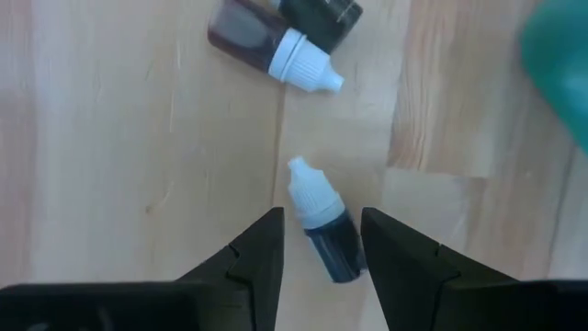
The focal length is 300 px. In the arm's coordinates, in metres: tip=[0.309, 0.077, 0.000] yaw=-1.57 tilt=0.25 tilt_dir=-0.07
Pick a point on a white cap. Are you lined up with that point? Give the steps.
White cap: at (300, 67)
Where the gripper would land: (322, 216)
Gap right in the image: about -0.008 m
Gap up in the image: about 0.053 m
Image right, in the arm's axes = (cos(yaw), sin(yaw)) = (cos(-1.57), sin(-1.57)) = (0.001, -1.000)
Image up, in the arm's axes = (-sin(yaw), cos(yaw)) = (1.000, 0.001)
Move = gap right * image right + gap up * image up = -0.008 * (0.001, -1.000) + 0.053 * (1.000, 0.001) = (0.053, 0.008) m
New position = tip + move = (0.309, 0.077) + (0.053, 0.008) = (0.362, 0.085) m
Length of the move = sqrt(0.053^2 + 0.008^2) = 0.054 m
Lined up (within 0.02 m)? 0.054 >= 0.02, so no
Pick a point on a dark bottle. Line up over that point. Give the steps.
Dark bottle: at (325, 18)
Where the gripper would land: (322, 216)
Gap right in the image: about 0.000 m
Gap up in the image: about 0.069 m
Image right, in the arm's axes = (cos(yaw), sin(yaw)) = (cos(-1.57), sin(-1.57)) = (0.001, -1.000)
Image up, in the arm's axes = (-sin(yaw), cos(yaw)) = (1.000, 0.001)
Move = gap right * image right + gap up * image up = 0.000 * (0.001, -1.000) + 0.069 * (1.000, 0.001) = (0.069, 0.000) m
New position = tip + move = (0.309, 0.077) + (0.069, 0.000) = (0.378, 0.077) m
Length of the move = sqrt(0.069^2 + 0.000^2) = 0.069 m
Lined up already (within 0.02 m)? 0.069 >= 0.02, so no
